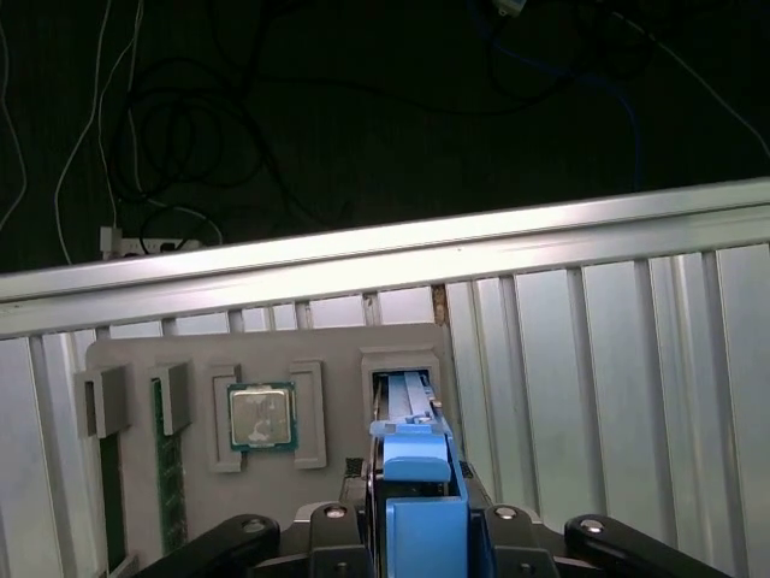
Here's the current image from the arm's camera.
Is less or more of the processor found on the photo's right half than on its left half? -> Less.
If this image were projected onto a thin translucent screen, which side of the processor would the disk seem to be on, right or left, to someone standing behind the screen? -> Left.
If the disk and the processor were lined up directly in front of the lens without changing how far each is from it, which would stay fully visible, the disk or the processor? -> The disk.
